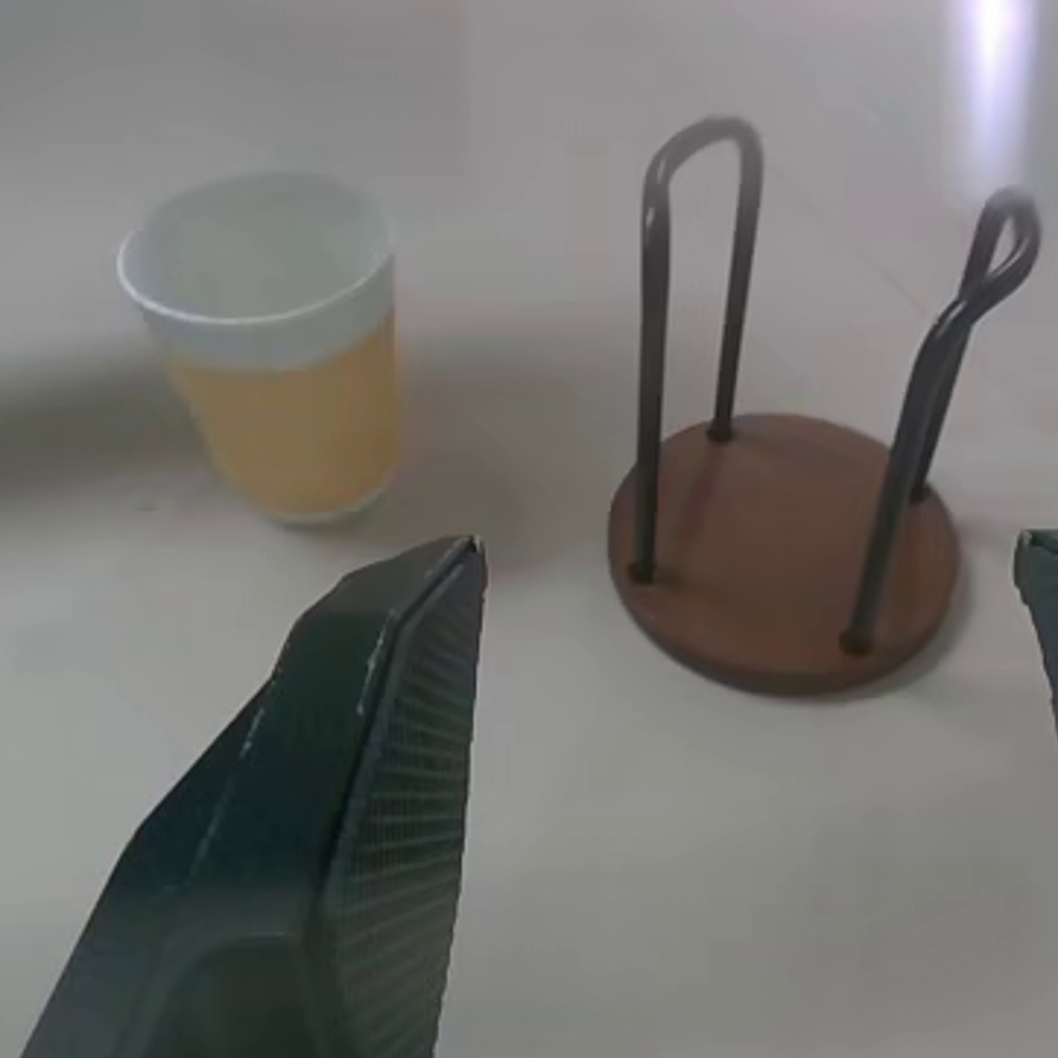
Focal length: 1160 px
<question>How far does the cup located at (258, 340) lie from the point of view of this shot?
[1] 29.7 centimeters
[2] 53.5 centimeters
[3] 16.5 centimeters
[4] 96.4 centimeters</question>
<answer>1</answer>
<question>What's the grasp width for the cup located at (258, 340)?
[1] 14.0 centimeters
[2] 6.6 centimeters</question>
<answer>2</answer>
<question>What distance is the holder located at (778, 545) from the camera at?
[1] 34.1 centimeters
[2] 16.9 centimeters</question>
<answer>1</answer>
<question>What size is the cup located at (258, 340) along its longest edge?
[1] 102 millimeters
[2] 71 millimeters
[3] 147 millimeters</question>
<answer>1</answer>
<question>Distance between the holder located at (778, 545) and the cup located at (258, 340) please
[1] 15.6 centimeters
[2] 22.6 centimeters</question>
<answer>1</answer>
